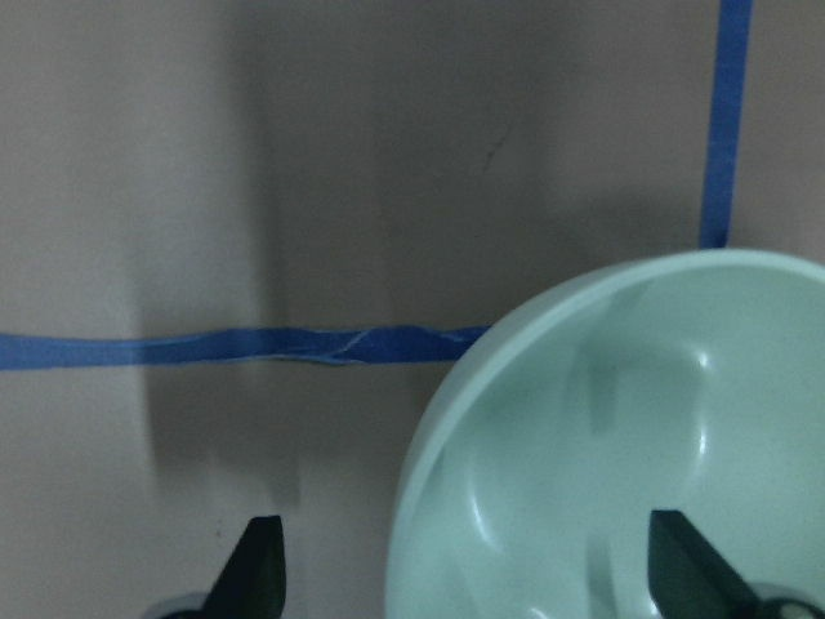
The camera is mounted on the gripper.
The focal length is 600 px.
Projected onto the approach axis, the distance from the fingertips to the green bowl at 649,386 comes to 1.4 cm.
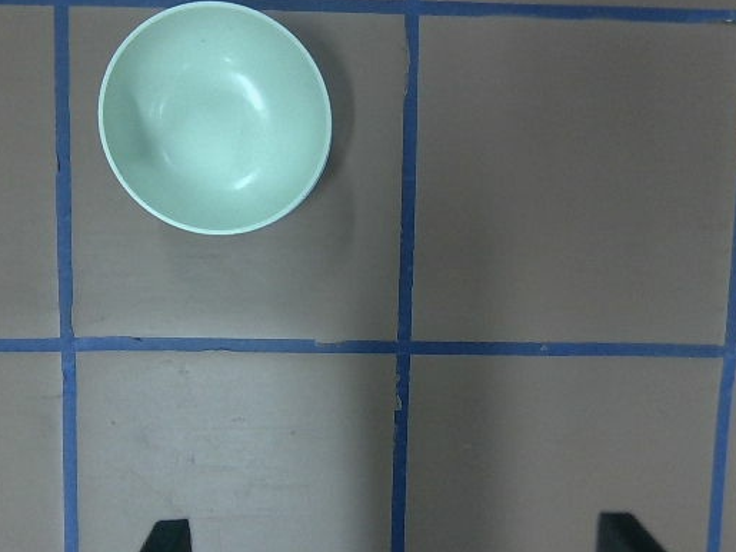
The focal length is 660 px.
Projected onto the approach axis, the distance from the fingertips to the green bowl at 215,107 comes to 31.0 cm.
